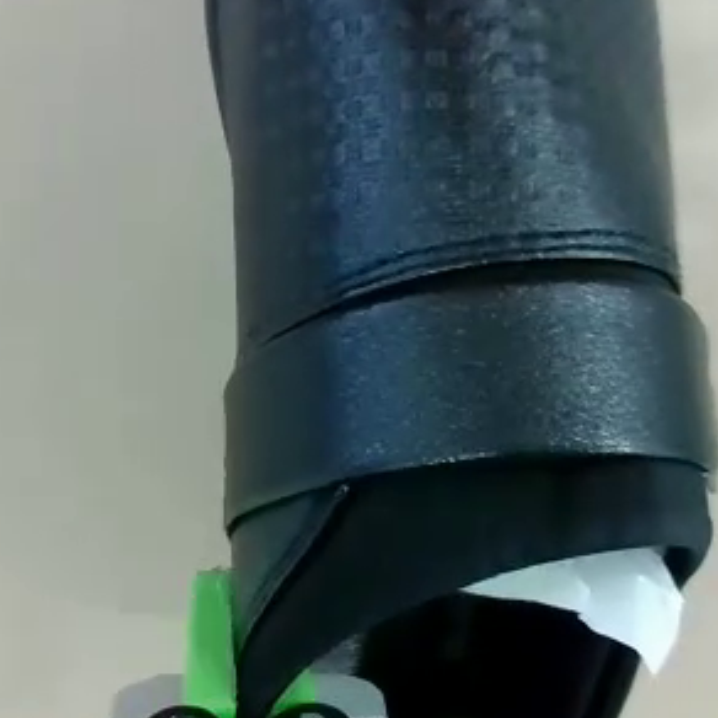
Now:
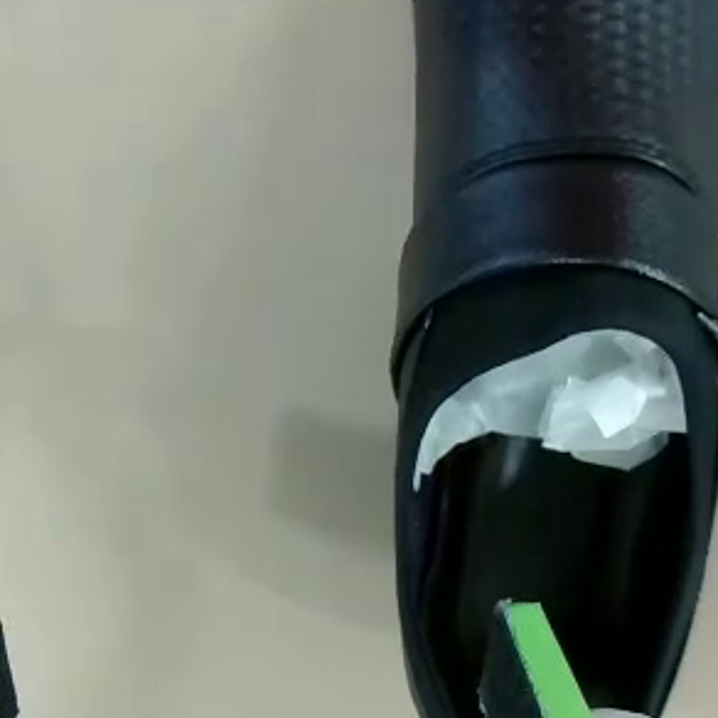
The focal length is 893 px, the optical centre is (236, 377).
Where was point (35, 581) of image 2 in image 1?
out of view
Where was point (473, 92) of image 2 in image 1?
moved
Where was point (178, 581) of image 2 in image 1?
out of view
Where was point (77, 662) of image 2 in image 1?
out of view
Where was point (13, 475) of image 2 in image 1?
out of view
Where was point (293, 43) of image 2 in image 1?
[48, 5]
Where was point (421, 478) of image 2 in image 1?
moved
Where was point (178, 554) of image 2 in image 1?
out of view
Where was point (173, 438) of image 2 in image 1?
out of view
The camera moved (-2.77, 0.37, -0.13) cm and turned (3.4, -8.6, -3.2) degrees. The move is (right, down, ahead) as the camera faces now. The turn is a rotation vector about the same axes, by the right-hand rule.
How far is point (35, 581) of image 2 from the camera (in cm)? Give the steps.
Same point in image 1: out of view, so can't triangulate
Estimated depth ≈ 31.5 cm
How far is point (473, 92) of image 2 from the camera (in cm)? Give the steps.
Same point in image 1: it moved, so can't triangulate
Estimated depth ≈ 17.1 cm
